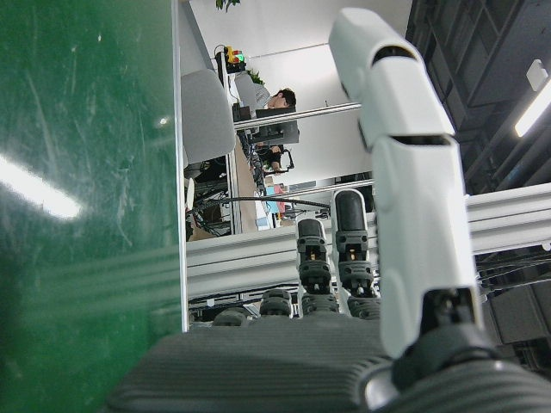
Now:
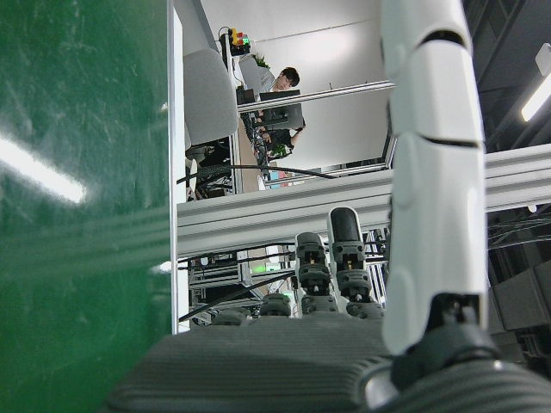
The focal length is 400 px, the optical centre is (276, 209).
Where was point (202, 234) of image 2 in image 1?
[208, 276]
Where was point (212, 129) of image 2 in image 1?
[209, 148]
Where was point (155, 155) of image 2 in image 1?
[166, 211]
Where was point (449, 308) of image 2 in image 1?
on the gripper
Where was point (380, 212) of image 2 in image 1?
hidden
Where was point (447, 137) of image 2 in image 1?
moved
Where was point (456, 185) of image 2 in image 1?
moved
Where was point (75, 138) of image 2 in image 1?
[90, 222]
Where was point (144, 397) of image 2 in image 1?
on the gripper
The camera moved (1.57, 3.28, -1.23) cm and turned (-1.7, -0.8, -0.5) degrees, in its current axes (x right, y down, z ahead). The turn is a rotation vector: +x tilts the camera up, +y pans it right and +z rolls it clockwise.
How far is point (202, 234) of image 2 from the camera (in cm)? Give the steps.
In image 1: (208, 276)
Lens distortion: small
Corrected for the turn = (208, 276) rotated by (1.7, 0.8, 0.5) degrees = (213, 263)
Disparity in y = 263 - 234 = 29 px
Pixels from centre = 263 - 209 = 54 px
Depth = (focal length * move down - pixels from centre * move ahead) / disparity = (400 * 3.28 - 54 * (-1.23)) / 29 = (1312 - (-66.42)) / 29 = 1378.42 / 29 = 47.5 cm
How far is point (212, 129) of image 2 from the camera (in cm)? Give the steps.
In image 1: (209, 148)
Lens distortion: small
Corrected for the turn = (209, 148) rotated by (1.7, 0.8, 0.5) degrees = (215, 135)
Disparity in y = 135 - 129 = 6 px, too small to triangulate
Depth by eye ≈ 194.5 cm
